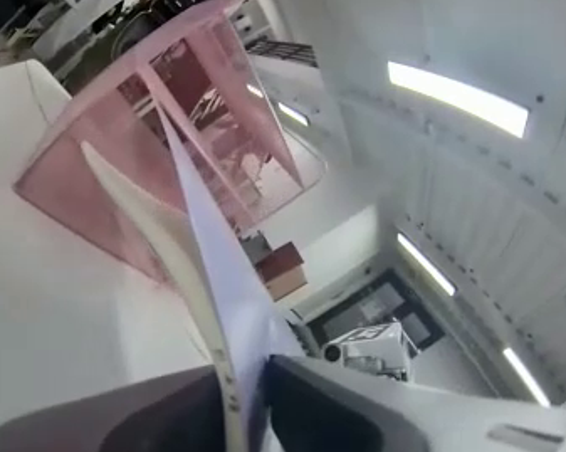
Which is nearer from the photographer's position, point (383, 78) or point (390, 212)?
point (383, 78)

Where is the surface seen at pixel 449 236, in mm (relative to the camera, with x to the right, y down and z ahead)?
(2329, 119, 3294)

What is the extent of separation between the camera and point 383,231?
4.25m

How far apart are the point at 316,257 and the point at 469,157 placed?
8.060ft

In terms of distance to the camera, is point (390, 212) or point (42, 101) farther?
point (390, 212)

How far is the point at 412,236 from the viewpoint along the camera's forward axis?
3930mm

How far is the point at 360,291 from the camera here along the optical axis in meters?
5.43

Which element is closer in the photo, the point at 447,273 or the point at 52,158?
the point at 52,158

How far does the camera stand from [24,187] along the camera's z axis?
0.518ft

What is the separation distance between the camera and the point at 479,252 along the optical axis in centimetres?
283.4

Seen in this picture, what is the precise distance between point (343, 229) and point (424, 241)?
1.35 metres

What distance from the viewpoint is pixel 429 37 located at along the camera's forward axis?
1783 millimetres

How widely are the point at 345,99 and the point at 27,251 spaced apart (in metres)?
3.70

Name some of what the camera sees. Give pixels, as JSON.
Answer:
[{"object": "organizer", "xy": [150, 140]}, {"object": "cover", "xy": [215, 316]}]

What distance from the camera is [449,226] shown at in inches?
124.61

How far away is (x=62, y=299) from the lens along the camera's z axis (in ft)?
0.52

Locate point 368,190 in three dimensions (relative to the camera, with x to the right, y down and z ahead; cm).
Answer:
(128.8, -53.2, 376.6)

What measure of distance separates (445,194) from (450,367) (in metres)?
3.36
